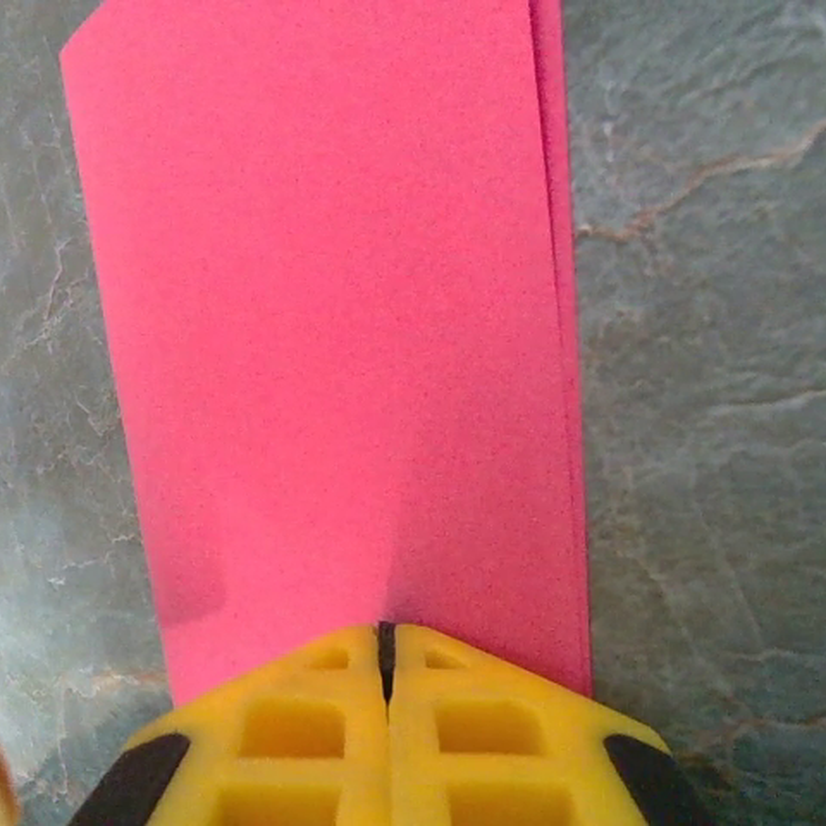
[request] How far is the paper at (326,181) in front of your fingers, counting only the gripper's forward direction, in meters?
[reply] It's 0.023 meters.
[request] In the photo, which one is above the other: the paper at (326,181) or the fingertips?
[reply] The paper at (326,181) appears above the fingertips in the photo.
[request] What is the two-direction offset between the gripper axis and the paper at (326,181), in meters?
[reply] Move 0.009 meters left and 0.061 meters up.
